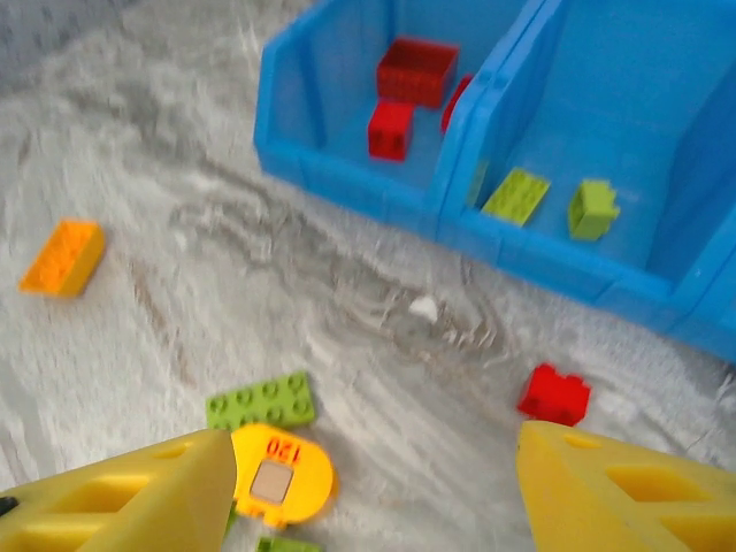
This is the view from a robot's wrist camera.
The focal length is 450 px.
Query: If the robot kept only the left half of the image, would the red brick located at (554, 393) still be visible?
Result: no
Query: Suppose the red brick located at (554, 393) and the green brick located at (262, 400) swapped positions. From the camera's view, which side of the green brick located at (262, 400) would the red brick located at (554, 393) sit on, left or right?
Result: left
